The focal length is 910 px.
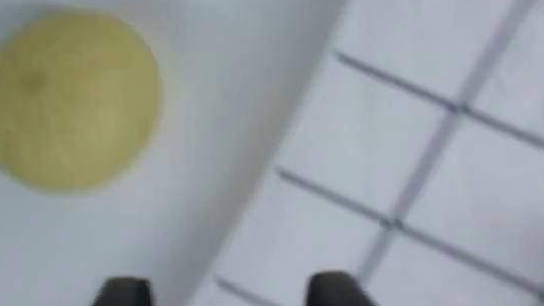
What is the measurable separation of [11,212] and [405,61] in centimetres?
13.2

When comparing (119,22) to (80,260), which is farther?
(80,260)

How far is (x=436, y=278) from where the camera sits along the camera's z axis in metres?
0.273

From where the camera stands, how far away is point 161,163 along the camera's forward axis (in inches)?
10.98

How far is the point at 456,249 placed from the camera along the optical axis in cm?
27.1

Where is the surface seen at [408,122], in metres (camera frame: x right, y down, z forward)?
(0.040, -0.009, 0.271)

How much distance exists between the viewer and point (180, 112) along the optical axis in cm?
27.7

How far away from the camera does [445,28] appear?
0.877 feet

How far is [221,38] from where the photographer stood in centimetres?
27.3

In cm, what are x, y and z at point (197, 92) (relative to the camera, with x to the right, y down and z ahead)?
(-2.2, -1.8, 27.6)

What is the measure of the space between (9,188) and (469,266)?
14.3 cm

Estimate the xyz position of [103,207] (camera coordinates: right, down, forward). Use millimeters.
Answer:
(-53, 17, 284)

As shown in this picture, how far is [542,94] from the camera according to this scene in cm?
26.4

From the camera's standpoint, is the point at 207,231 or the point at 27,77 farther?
the point at 207,231

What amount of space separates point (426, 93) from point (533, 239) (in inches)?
1.98

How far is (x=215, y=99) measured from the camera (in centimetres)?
27.5

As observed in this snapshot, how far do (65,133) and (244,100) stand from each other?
0.058 m

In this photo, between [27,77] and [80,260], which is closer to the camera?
[27,77]

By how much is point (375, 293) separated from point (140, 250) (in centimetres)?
7.2

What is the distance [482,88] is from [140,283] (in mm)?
175

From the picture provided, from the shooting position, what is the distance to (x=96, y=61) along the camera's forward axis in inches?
9.65
